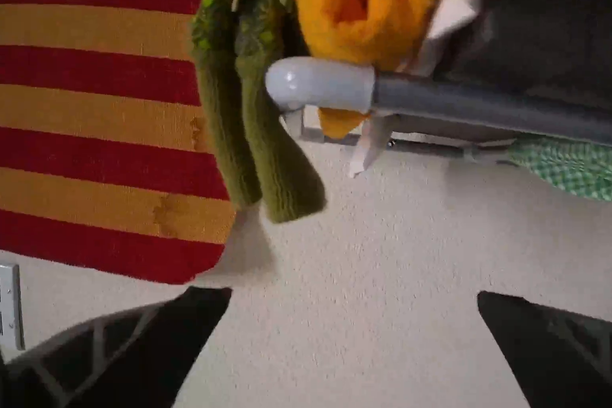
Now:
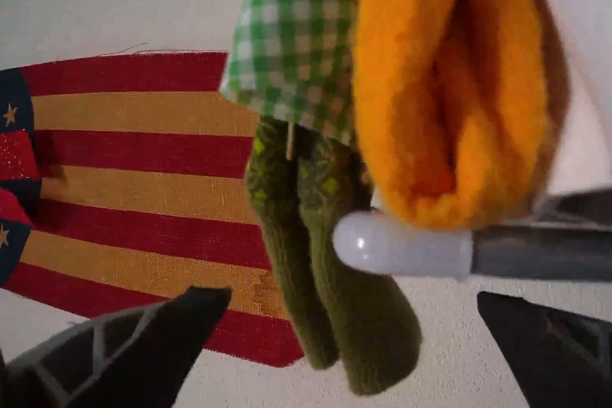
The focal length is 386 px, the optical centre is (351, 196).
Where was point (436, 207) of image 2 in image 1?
[352, 27]
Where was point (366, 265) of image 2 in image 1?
[293, 94]
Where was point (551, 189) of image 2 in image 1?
[431, 35]
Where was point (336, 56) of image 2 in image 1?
out of view
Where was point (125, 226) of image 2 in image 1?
[17, 146]
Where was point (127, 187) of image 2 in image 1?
[21, 104]
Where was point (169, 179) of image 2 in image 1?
[67, 96]
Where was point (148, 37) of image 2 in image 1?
out of view
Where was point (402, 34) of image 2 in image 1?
out of view
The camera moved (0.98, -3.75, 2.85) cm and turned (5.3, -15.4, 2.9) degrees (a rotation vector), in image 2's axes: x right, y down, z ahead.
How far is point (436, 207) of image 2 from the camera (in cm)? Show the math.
In image 1: (352, 27)
Lens distortion: small
Corrected for the turn = (352, 27) rotated by (-5.3, 15.4, -2.9) degrees = (449, 61)
Shift in y = 61 - 207 = -146 px
Pixels from centre = 61 - 196 = -135 px
Depth = (focal length * move down - pixels from centre * move ahead) / shift = (386 * (-3.75) - (-135) * 2.85) / (-146) = (-1447.5 - (-384.75)) / (-146) = -1062.75 / (-146) = 7.3 cm
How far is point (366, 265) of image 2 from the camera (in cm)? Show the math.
In image 1: (293, 94)
Lens distortion: small
Corrected for the turn = (293, 94) rotated by (-5.3, 15.4, -2.9) degrees = (393, 132)
Shift in y = 132 - 265 = -133 px
Pixels from centre = 132 - 196 = -64 px
Depth = (focal length * move down - pixels from centre * move ahead) / shift = (386 * (-3.75) - (-64) * 2.85) / (-133) = (-1447.5 - (-182.4)) / (-133) = -1265.1 / (-133) = 9.5 cm
